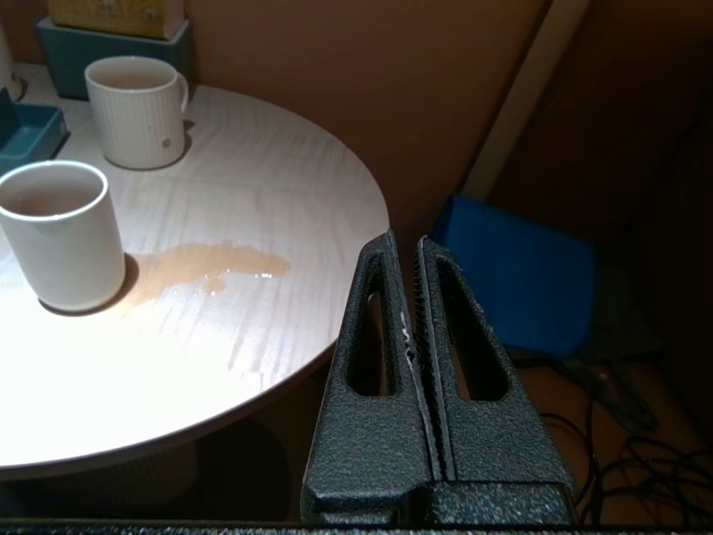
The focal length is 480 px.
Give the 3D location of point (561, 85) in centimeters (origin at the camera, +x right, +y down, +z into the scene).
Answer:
(32.6, -29.0, 74.4)

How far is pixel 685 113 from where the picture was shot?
752 mm

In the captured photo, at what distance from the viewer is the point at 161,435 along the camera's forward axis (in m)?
0.330

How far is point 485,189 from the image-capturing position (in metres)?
0.920

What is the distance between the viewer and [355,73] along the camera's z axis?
2.520 feet

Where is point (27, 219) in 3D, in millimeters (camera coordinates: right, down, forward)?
(-219, -32, 322)

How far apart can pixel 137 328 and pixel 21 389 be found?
0.086 metres

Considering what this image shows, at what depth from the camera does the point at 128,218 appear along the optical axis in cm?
49.3

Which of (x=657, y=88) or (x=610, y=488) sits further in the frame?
(x=657, y=88)

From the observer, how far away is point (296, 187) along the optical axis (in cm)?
57.6

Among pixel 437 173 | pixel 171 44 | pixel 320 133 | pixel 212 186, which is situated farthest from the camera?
pixel 437 173

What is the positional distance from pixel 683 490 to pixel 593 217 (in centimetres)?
48.2

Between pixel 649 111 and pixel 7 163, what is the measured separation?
87.7 cm

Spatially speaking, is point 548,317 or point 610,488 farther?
point 548,317

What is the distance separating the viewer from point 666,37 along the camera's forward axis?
679 millimetres

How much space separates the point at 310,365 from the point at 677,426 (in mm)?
691

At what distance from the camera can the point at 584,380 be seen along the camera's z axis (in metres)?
0.782

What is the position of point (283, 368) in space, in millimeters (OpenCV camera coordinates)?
(-58, 81, 383)

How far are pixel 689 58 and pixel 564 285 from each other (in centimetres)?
39.6

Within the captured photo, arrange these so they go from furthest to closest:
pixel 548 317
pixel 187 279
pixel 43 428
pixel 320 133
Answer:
pixel 548 317 > pixel 320 133 > pixel 187 279 > pixel 43 428

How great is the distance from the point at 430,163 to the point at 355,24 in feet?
0.939

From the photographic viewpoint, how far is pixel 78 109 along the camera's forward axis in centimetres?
63.5

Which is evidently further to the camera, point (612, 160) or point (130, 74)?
point (612, 160)
